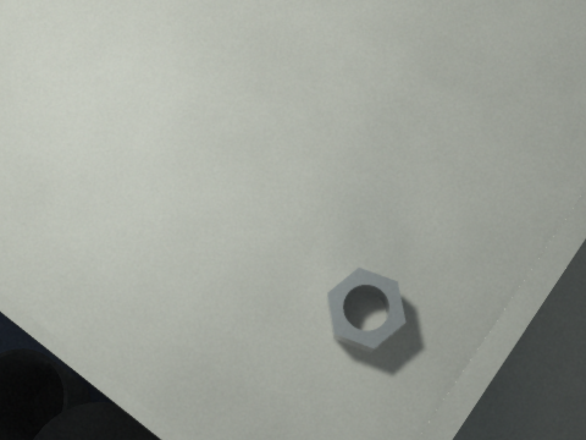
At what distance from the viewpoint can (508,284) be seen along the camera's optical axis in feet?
0.759

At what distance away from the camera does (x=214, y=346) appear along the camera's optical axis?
0.228 metres

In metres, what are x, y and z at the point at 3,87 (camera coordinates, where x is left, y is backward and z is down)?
(0.089, -0.251, -0.041)

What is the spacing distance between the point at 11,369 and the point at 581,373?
1.565 ft

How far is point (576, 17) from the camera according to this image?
0.830 ft

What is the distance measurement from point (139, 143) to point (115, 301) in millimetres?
48

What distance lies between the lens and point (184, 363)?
227 mm

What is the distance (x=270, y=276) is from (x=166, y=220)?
0.113 ft

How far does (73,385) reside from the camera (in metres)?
0.643

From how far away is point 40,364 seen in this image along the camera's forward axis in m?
0.659

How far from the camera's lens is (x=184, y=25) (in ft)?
0.837

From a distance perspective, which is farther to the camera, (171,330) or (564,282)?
(564,282)

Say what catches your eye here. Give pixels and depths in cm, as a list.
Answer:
- nut (376, 287): 22.2 cm

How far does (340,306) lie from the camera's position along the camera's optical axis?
8.68 inches

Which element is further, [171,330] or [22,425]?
[22,425]

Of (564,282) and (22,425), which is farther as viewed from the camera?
(564,282)

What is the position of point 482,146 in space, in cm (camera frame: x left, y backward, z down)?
(-5.6, -24.3, -2.2)
